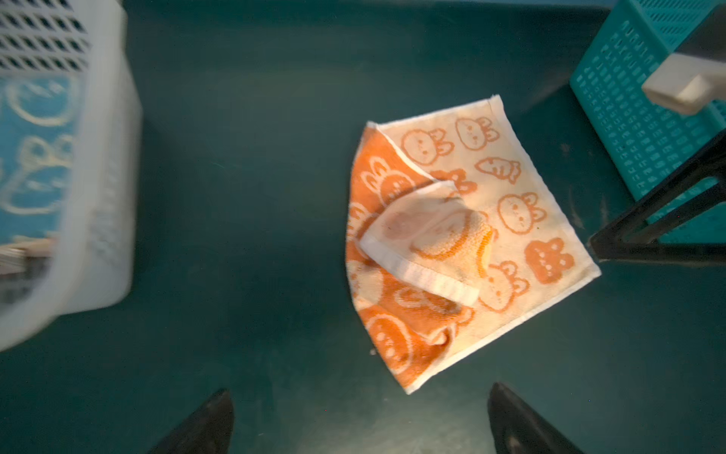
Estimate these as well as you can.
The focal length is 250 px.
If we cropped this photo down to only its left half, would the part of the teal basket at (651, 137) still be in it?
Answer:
no
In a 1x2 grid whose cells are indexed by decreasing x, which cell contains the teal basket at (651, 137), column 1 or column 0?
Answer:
column 0
